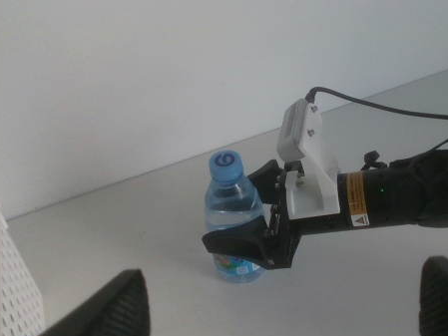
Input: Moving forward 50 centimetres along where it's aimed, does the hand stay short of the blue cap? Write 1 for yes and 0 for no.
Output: 0
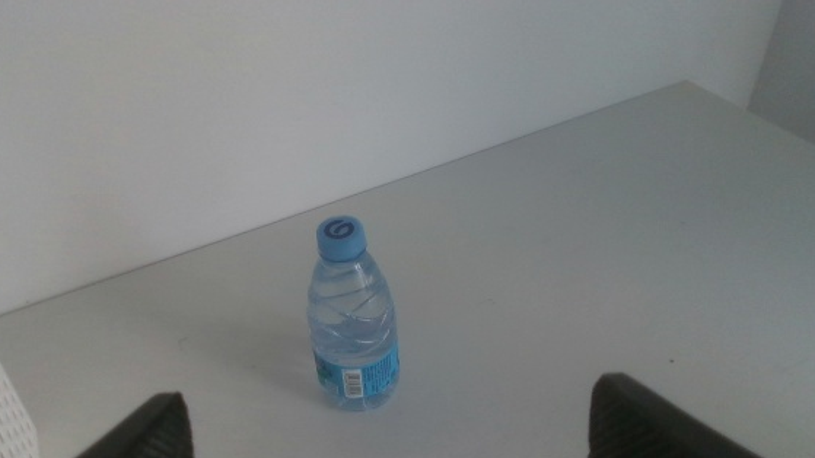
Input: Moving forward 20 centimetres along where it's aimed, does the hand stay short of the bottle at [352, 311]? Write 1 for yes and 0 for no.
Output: 1
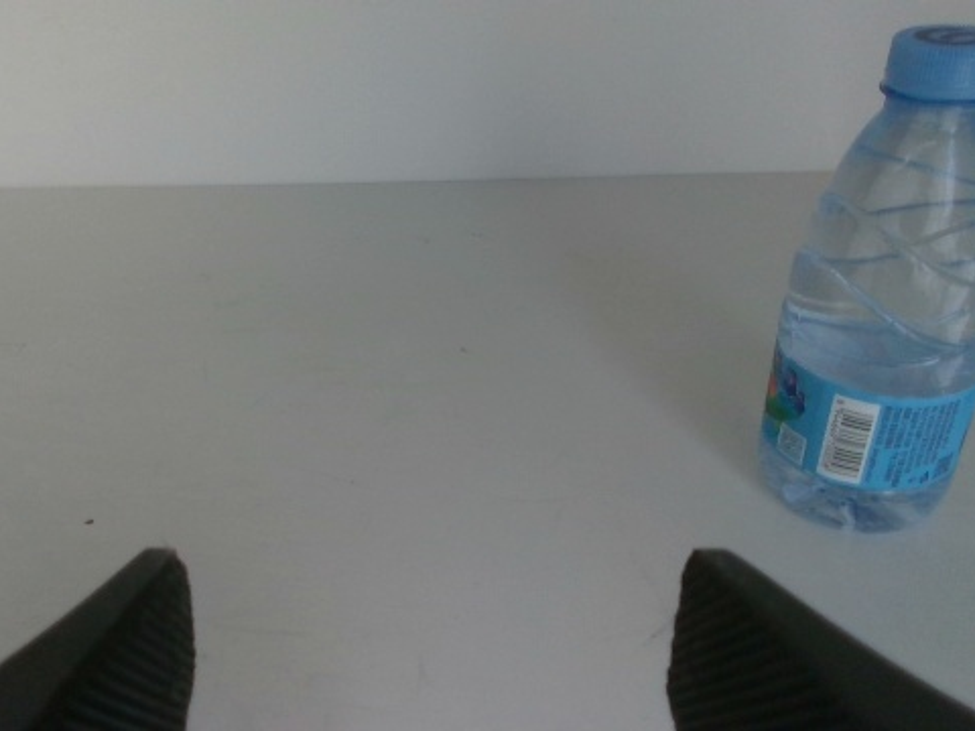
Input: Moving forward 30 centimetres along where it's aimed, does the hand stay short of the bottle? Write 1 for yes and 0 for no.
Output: 0
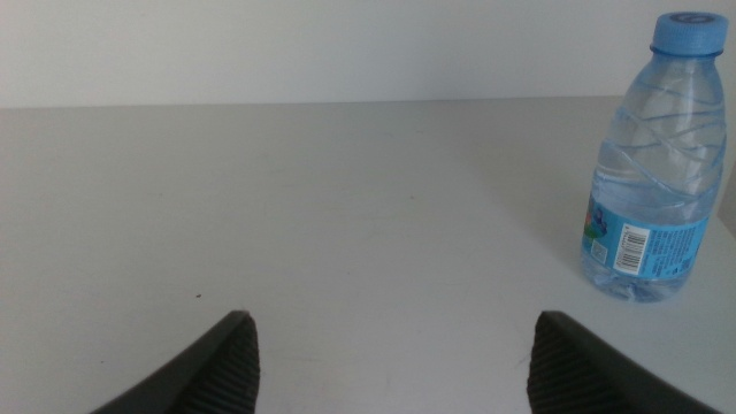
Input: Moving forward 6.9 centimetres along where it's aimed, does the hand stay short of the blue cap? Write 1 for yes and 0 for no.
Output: 1
